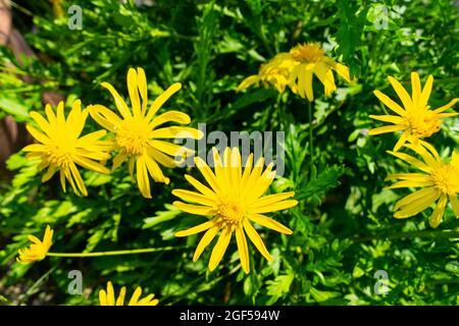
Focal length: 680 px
[request] From this vantage point, how far off is the yellow petal at (x=176, y=132)?
[a] 0.143 m [b] 0.289 m [c] 0.071 m [d] 0.035 m
[reply] [b]
[request] Let me know whether the yellow daisy flower at (x=144, y=130) is farther from the camera than 0.7 m.
[a] No [b] Yes
[reply] [a]
[request] Determine whether the spot at (x=11, y=202) is positioned farther from the camera than the spot at (x=443, y=172).
[a] No [b] Yes
[reply] [b]
[request] Tell me: the spot at (x=32, y=220) or the spot at (x=56, y=161), which is nearer the camera?
[a] the spot at (x=32, y=220) [b] the spot at (x=56, y=161)
[reply] [b]
[request] What distance is the green stem at (x=113, y=252) from the camera at?
[a] 0.690 m [b] 0.310 m [c] 0.208 m [d] 0.462 m
[reply] [b]
[request] What's the z-distance of the flower center disc at (x=133, y=137) from the camera?
[a] 0.517 m [b] 0.291 m
[reply] [b]
[request] What distance is there between the green stem at (x=113, y=252) and the spot at (x=32, y=220)?
[a] 0.058 m [b] 0.106 m
[reply] [b]
